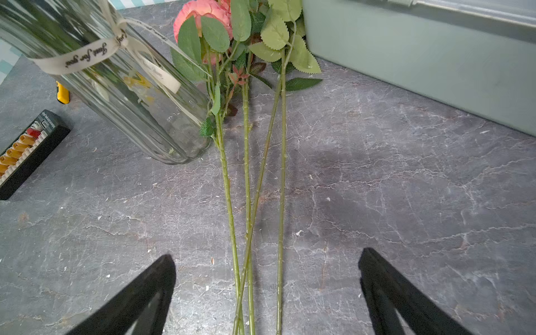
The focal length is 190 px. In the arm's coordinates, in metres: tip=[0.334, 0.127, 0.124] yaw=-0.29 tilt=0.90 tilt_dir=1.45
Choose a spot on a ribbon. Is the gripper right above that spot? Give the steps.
Ribbon: pixel (75, 60)
Going straight down, the gripper lands at: (286, 260)
Gap right in the picture ≈ -0.131 m
Gap up in the picture ≈ 0.123 m
Picture right, in the arm's axes = (cos(yaw), sin(yaw)) = (cos(-0.29), sin(-0.29)) = (0.958, -0.286)
Picture up, in the arm's axes = (-sin(yaw), cos(yaw)) = (0.286, 0.958)
Move = gap right * picture right + gap up * picture up = -0.131 * (0.958, -0.286) + 0.123 * (0.286, 0.958) = (-0.090, 0.155) m
Target = tip + move = (0.334, 0.127) + (-0.090, 0.155) = (0.244, 0.282) m
Distance to move = sqrt((-0.090)^2 + 0.155^2) = 0.179 m
Lined up (within 0.02 m)? 0.179 >= 0.02, so no
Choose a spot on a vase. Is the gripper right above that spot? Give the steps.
Vase: pixel (47, 28)
Going straight down, the gripper lands at: (286, 260)
Gap right in the picture ≈ -0.129 m
Gap up in the picture ≈ 0.127 m
Picture right, in the arm's axes = (cos(yaw), sin(yaw)) = (cos(-0.29), sin(-0.29)) = (0.958, -0.286)
Picture up, in the arm's axes = (-sin(yaw), cos(yaw)) = (0.286, 0.958)
Move = gap right * picture right + gap up * picture up = -0.129 * (0.958, -0.286) + 0.127 * (0.286, 0.958) = (-0.087, 0.159) m
Target = tip + move = (0.334, 0.127) + (-0.087, 0.159) = (0.247, 0.286) m
Distance to move = sqrt((-0.087)^2 + 0.159^2) = 0.181 m
Lined up (within 0.02 m)? 0.181 >= 0.02, so no
